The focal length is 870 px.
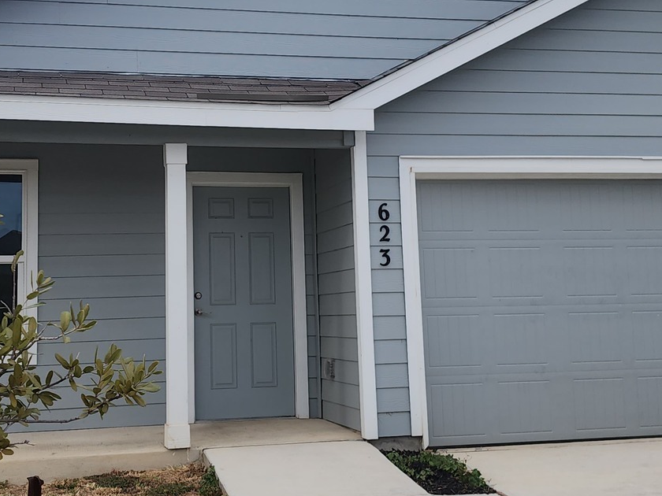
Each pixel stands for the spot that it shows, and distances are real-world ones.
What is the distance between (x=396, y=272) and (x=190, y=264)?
1.89 m

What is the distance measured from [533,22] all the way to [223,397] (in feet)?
13.4

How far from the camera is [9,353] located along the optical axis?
2.19 m

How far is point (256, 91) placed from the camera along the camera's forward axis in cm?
692

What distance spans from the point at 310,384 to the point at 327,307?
752mm

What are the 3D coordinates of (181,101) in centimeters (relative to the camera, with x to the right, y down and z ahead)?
(-110, -109, 631)

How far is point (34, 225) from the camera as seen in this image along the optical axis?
7.11 metres

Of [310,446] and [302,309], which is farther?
[302,309]

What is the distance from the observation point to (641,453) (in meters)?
6.87

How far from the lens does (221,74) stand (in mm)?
7738

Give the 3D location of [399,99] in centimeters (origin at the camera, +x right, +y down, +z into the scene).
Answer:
(55, -119, 699)

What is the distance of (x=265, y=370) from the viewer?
7.80m

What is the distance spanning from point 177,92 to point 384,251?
204cm

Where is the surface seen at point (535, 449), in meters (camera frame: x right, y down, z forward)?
(1.58, 1.57, 6.97)

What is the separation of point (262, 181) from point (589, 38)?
3031 millimetres

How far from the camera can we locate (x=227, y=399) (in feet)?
25.2

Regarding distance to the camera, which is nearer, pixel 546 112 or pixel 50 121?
pixel 50 121

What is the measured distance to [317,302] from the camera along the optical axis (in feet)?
25.9

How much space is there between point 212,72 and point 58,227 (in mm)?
1956

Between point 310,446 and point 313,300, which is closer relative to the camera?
point 310,446

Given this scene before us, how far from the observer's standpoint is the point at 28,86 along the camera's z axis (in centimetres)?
628
